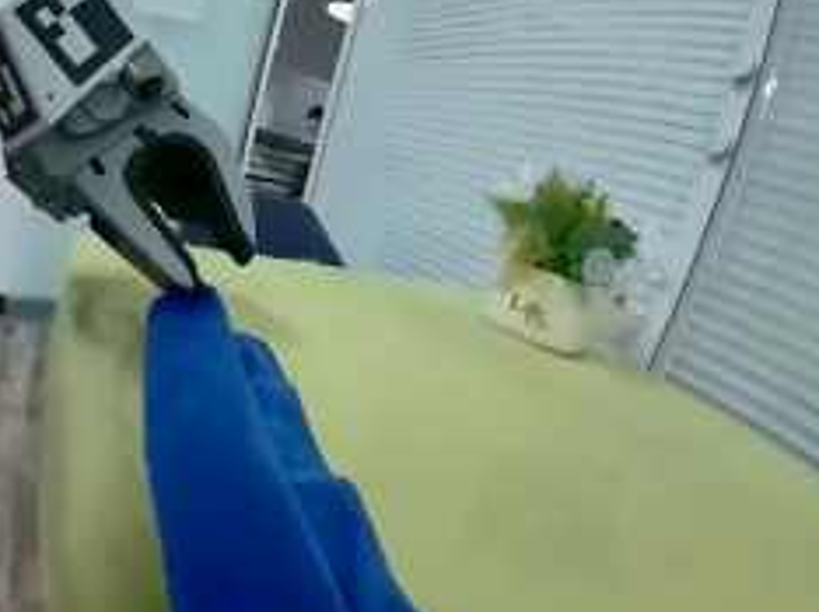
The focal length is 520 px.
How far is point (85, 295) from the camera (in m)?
0.35
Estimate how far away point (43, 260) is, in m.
1.97
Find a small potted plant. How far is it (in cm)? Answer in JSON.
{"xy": [572, 250], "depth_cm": 50.7}
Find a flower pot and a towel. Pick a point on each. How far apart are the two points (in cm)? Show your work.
Flower pot: pixel (547, 312), depth ≈ 53.7 cm
Towel: pixel (267, 540), depth ≈ 13.6 cm
Offset across the image ≈ 24.2 cm
Depth offset = 53.7 - 13.6 = 40.1 cm
Distance = sqrt(offset across the image^2 + depth offset^2) = sqrt(24.2^2 + 40.1^2) = 46.8 cm
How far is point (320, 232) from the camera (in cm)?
118.1
